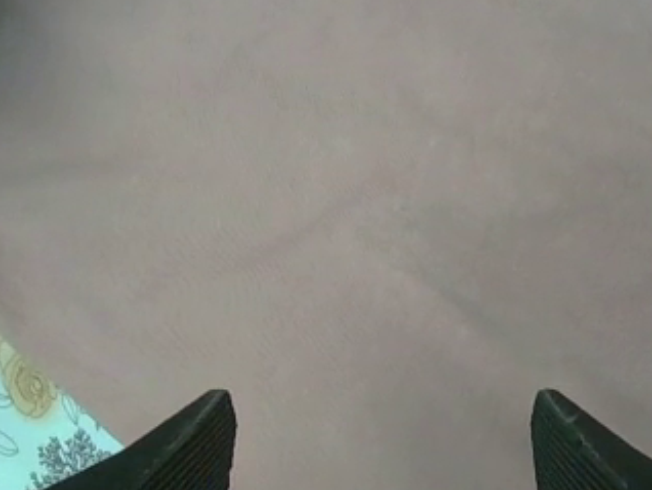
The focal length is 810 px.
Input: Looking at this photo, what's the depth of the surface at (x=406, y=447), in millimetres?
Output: 225 millimetres
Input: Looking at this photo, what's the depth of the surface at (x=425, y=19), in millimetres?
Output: 226 millimetres
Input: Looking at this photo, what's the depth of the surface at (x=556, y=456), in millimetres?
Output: 124 millimetres
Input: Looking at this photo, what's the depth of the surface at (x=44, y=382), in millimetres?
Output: 304 millimetres
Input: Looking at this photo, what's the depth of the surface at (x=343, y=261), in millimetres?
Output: 238 millimetres
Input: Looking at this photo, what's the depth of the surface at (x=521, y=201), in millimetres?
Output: 210 millimetres
